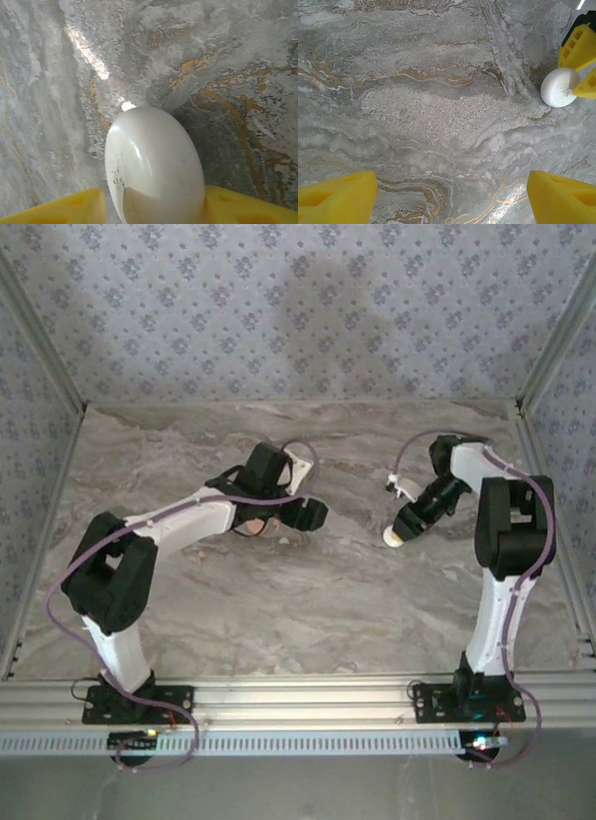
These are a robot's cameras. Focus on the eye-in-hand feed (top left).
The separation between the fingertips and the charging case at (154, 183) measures 20 mm.
